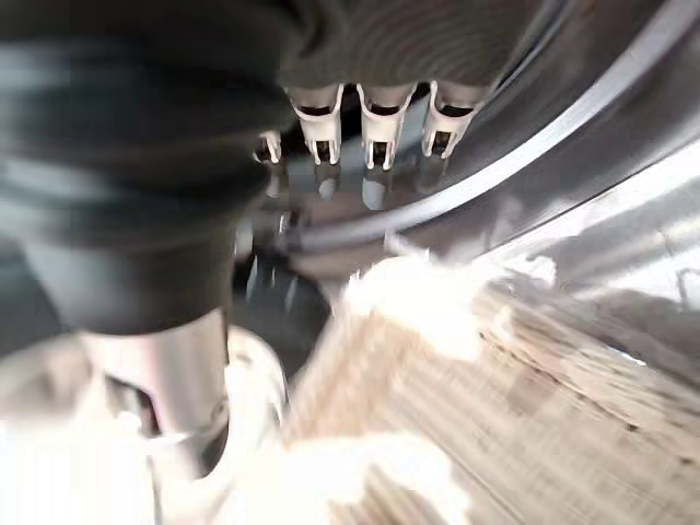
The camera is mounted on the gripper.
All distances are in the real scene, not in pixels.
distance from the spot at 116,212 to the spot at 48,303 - 0.305 metres
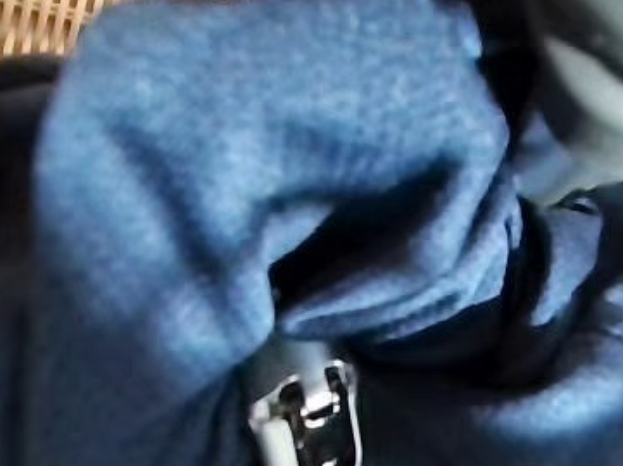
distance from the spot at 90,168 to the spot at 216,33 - 0.025 metres
